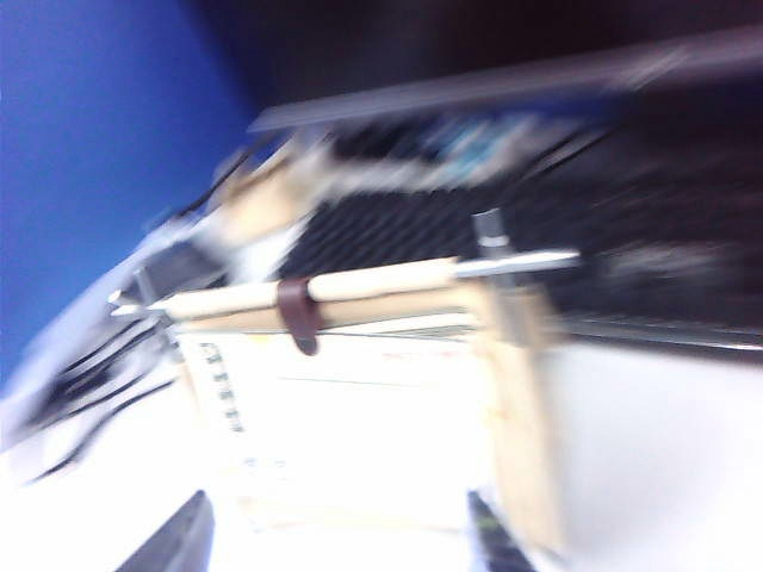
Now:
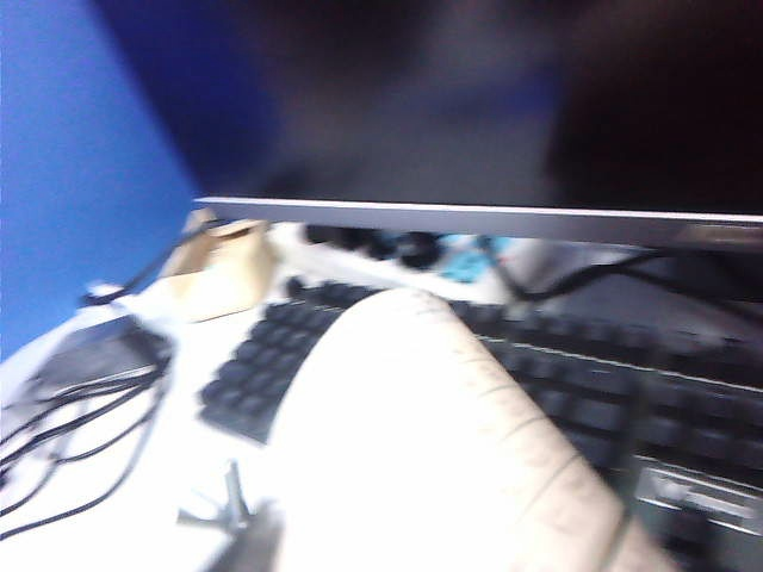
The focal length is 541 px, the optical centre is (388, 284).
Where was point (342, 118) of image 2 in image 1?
[382, 20]
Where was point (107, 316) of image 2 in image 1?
[177, 237]
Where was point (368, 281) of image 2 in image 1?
[393, 183]
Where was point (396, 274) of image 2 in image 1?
[416, 173]
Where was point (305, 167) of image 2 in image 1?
[351, 68]
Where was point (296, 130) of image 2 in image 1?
[344, 37]
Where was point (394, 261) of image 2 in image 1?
[412, 164]
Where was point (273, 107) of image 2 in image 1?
[327, 21]
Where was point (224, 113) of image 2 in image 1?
[285, 33]
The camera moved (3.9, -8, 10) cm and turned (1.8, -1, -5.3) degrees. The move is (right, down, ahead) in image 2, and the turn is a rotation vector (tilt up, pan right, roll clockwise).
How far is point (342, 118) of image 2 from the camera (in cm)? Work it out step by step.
Same point in image 1: (382, 20)
Lens distortion: small
With the camera's turn undone = (382, 20) rotated by (-1.8, 1, 5.3) degrees = (415, 42)
Parallax in y = 42 - 118 = -76 px
Pixels from centre = 42 - 284 = -242 px
Depth = (focal length · move down - pixels from centre · move ahead) / parallax = (541 · (-8) - (-242) · 10) / (-76) = (-4328 - (-2420)) / (-76) = -1908 / (-76) = 25.1 cm
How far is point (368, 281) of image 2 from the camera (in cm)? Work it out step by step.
Same point in image 1: (393, 183)
Lens distortion: small
With the camera's turn undone = (393, 183) rotated by (-1.8, 1, 5.3) degrees = (411, 202)
Parallax in y = 202 - 281 = -79 px
Pixels from centre = 202 - 284 = -82 px
Depth = (focal length · move down - pixels from centre · move ahead) / parallax = (541 · (-8) - (-82) · 10) / (-79) = (-4328 - (-820)) / (-79) = -3508 / (-79) = 44.4 cm
